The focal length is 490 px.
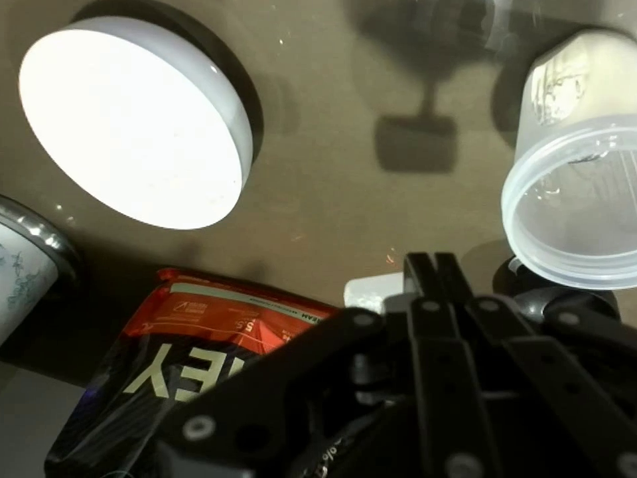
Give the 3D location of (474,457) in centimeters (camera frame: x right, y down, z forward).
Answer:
(2.2, 3.1, 6.9)

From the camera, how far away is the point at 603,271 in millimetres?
241

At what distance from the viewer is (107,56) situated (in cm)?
31.8

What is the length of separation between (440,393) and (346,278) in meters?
0.422

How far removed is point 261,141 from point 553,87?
0.232m

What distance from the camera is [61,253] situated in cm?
59.9

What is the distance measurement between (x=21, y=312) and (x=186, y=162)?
36.5 centimetres

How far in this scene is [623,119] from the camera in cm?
19.3

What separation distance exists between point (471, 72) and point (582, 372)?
0.268m

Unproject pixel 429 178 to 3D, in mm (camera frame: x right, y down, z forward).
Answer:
(89, -48, 386)

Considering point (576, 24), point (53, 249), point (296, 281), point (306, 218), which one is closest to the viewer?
point (576, 24)

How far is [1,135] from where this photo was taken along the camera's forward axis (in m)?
0.499

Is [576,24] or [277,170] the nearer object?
[576,24]

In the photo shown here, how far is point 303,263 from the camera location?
1.672 feet

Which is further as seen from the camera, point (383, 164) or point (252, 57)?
point (383, 164)

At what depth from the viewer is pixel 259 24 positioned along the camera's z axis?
13.24 inches

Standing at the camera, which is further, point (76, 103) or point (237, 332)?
point (237, 332)

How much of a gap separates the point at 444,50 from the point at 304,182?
16.7 cm

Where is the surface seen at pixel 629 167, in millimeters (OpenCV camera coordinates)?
(162, -37, 244)

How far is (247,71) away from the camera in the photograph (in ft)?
1.198

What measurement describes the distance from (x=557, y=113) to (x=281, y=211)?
282 millimetres

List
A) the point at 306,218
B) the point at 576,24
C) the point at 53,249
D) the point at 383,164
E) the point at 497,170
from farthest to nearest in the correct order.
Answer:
the point at 53,249 > the point at 306,218 > the point at 383,164 > the point at 497,170 > the point at 576,24

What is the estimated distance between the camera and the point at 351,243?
46.7cm
